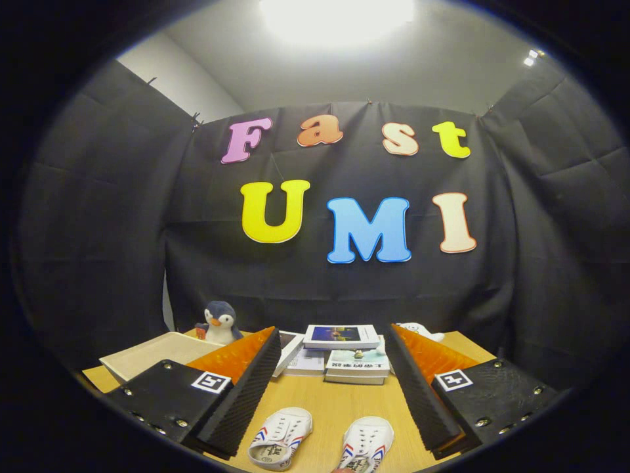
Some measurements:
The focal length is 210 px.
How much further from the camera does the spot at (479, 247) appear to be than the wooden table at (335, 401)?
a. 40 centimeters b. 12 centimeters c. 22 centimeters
a
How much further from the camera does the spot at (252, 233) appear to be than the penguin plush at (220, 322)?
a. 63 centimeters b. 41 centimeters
b
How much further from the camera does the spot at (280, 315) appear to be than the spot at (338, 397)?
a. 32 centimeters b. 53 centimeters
b
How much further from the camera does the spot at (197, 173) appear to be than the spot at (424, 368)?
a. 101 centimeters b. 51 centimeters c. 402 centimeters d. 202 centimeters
a
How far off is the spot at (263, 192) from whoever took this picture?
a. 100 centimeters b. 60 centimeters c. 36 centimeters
a
